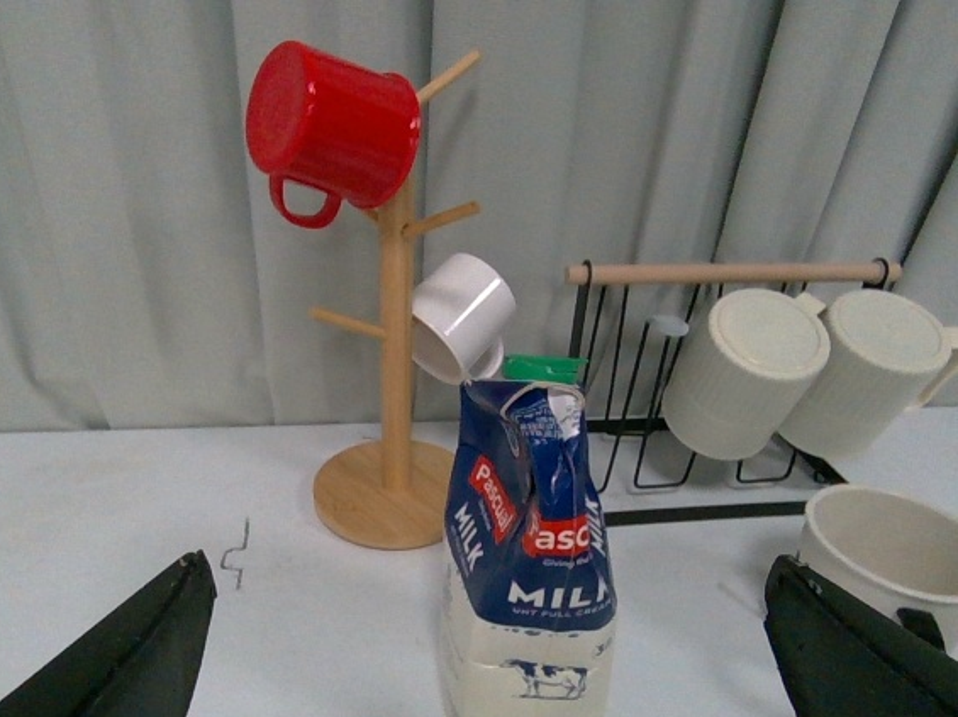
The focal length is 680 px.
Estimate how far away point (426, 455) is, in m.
0.55
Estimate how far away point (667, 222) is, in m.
0.52
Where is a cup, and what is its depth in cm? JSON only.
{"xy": [334, 126], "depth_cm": 33.6}
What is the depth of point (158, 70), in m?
0.43
